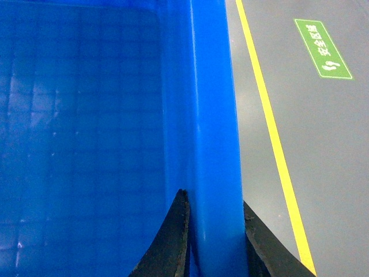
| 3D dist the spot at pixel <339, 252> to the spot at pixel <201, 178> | 57.5 in. |
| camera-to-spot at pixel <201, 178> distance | 3.0 in. |
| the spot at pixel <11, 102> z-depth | 9.0 in. |
